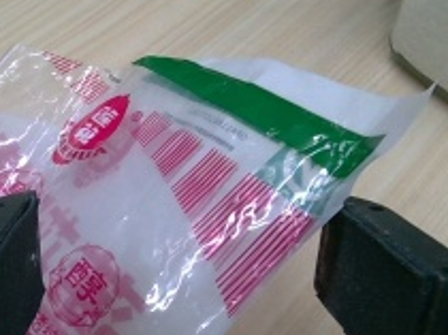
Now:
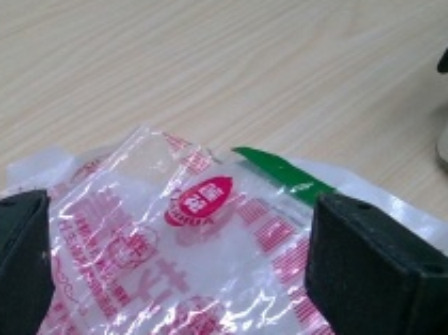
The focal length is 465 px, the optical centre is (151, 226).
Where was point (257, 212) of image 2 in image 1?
[156, 129]
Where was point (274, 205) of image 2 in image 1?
[177, 117]
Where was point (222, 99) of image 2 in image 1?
[142, 19]
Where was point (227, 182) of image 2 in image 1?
[124, 101]
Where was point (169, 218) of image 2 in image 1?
[57, 157]
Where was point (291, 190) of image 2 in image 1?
[201, 95]
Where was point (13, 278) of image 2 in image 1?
on the gripper
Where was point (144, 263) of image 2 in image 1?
hidden
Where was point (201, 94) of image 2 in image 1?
[117, 18]
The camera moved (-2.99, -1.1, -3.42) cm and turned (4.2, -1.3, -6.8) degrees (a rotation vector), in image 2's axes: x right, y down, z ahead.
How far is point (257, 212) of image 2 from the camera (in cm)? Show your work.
In image 1: (156, 129)
Lens distortion: small
With the camera's turn undone = (156, 129) rotated by (-4.2, 1.3, 6.8) degrees = (176, 166)
Disparity in x = 176 − 257 = -81 px
Pixels from centre = 176 − 151 = 25 px
Depth = (focal length × move right − pixels from centre × move ahead) / disparity = (465 × (-2.99) − 25 × (-3.42)) / (-81) = (-1390.35 − (-85.5)) / (-81) = -1304.85 / (-81) = 16.1 cm
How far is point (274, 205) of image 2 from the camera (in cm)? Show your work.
In image 1: (177, 117)
Lens distortion: small
With the camera's turn undone = (177, 117) rotated by (-4.2, 1.3, 6.8) degrees = (198, 157)
Disparity in x = 198 − 274 = -76 px
Pixels from centre = 198 − 151 = 47 px
Depth = (focal length × move right − pixels from centre × move ahead) / disparity = (465 × (-2.99) − 47 × (-3.42)) / (-76) = (-1390.35 − (-160.74)) / (-76) = -1229.61 / (-76) = 16.2 cm
